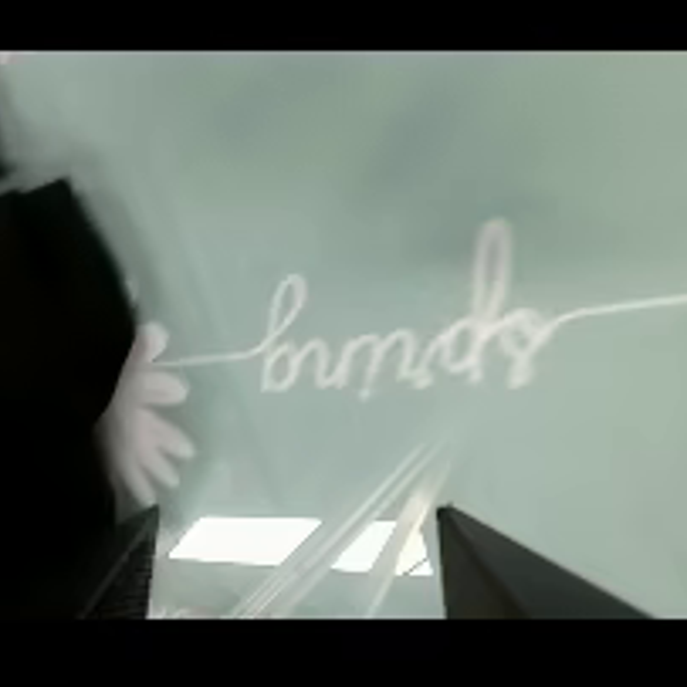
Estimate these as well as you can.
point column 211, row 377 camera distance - 28.0 cm
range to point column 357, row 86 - 21.3 cm
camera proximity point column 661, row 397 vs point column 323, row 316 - Point column 661, row 397
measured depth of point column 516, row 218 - 20.6 cm
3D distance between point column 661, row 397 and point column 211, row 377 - 14.9 cm
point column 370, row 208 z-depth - 22.5 cm
